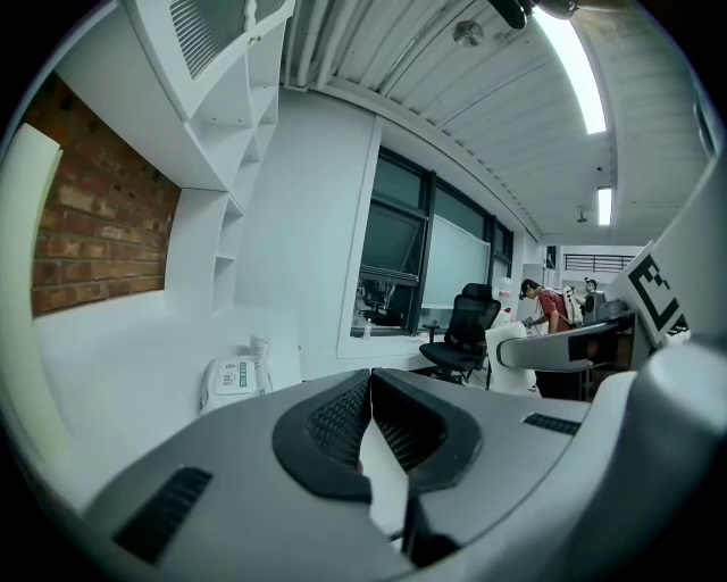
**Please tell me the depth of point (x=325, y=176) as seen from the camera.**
Roughly 3.8 ft

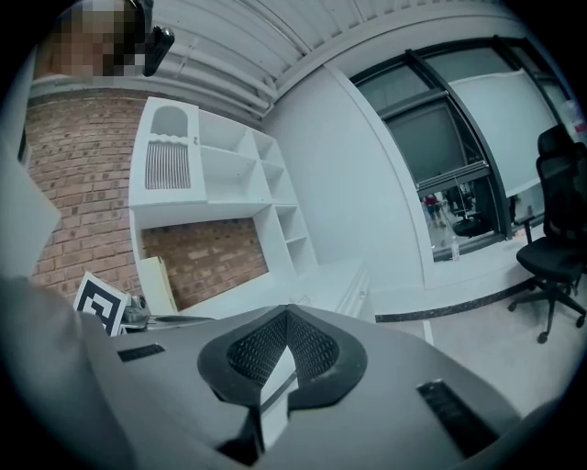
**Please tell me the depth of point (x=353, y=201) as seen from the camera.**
Roughly 3.5 ft

